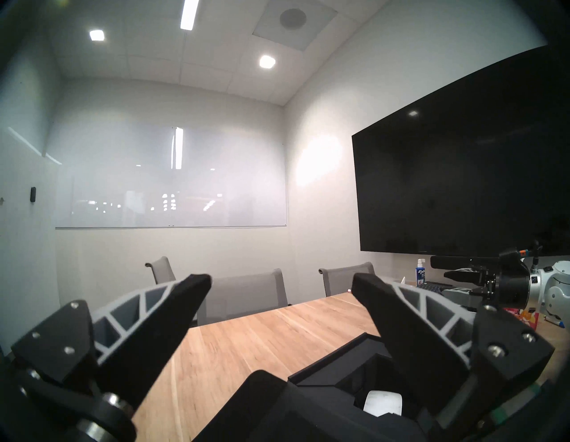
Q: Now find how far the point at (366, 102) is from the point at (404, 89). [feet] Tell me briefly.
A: Around 1.2 feet, point to point.
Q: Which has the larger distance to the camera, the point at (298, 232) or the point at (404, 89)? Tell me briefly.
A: The point at (298, 232) is more distant.
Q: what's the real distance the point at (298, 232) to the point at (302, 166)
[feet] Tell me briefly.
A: That's roughly 2.7 feet.
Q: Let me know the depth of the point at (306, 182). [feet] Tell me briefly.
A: Around 8.6 feet.
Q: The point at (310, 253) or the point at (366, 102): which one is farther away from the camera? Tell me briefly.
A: The point at (310, 253) is further.
